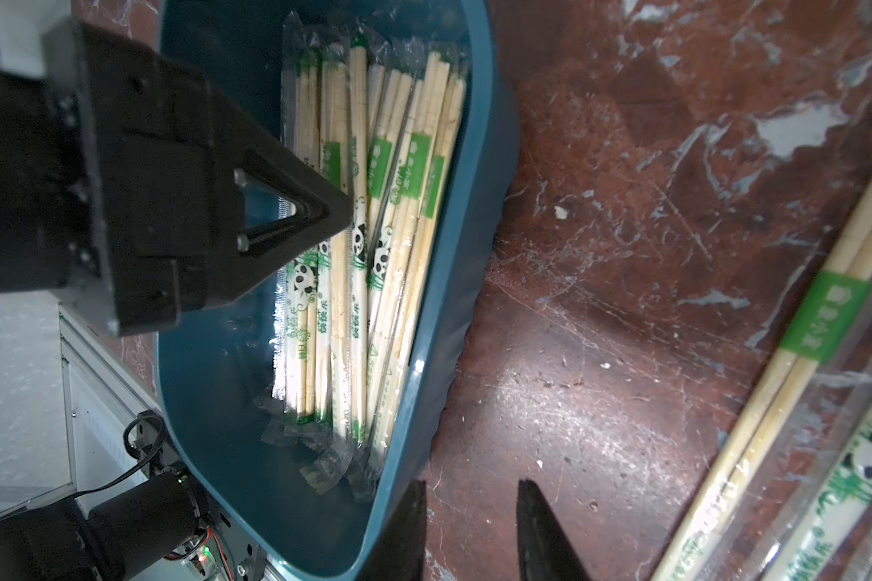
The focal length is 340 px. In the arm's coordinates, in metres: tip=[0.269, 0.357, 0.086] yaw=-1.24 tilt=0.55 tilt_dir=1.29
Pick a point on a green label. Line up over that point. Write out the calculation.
Green label: at (835, 298)
Going straight down, the gripper lands at: (541, 392)
Gap right in the image ≈ 0.094 m
Gap up in the image ≈ 0.050 m
Image right, in the arm's axes = (cos(yaw), sin(yaw)) = (cos(-1.24), sin(-1.24)) = (0.325, -0.946)
Image up, in the arm's axes = (-sin(yaw), cos(yaw)) = (0.946, 0.325)
Move = gap right × image right + gap up × image up = 0.094 × (0.325, -0.946) + 0.050 × (0.946, 0.325) = (0.078, -0.073) m
Goal = tip + move = (0.269, 0.357) + (0.078, -0.073) = (0.347, 0.284) m
Length of the move = √(0.078² + (-0.073)²) = 0.107 m
Lined up before moving (within 0.02 m)? 0.107 ≥ 0.02, so no
